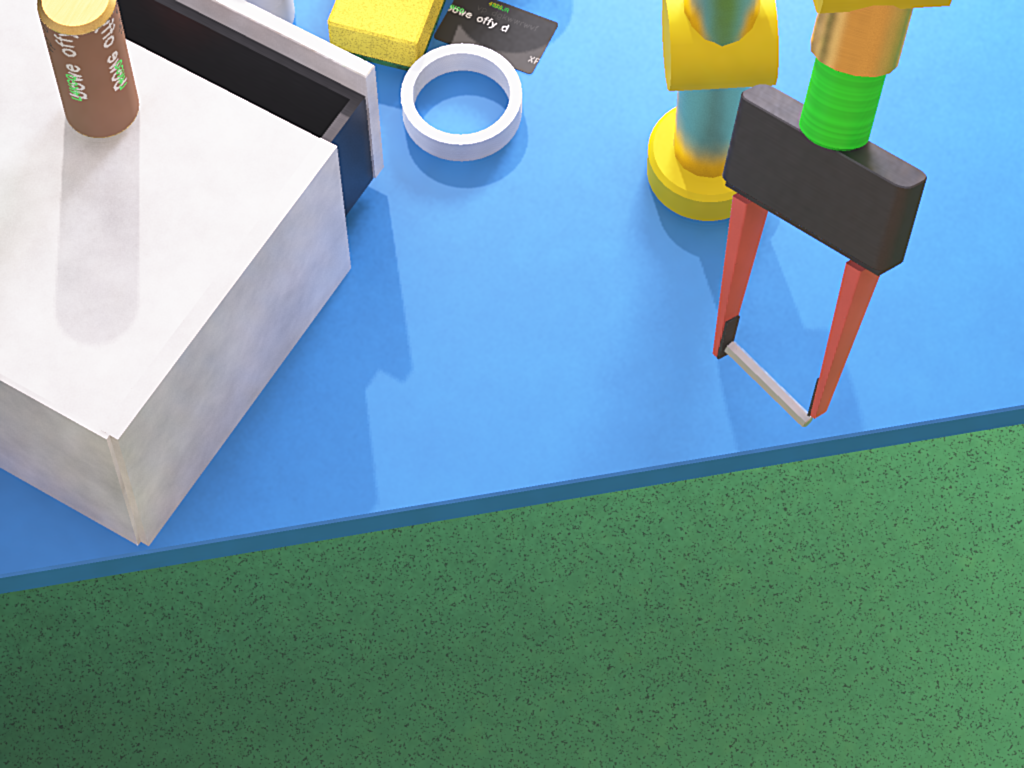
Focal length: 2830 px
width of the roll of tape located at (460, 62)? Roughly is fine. Best guess: 0.1 metres.
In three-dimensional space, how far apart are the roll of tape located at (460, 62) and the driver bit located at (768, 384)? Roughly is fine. Roughly 0.5 metres.
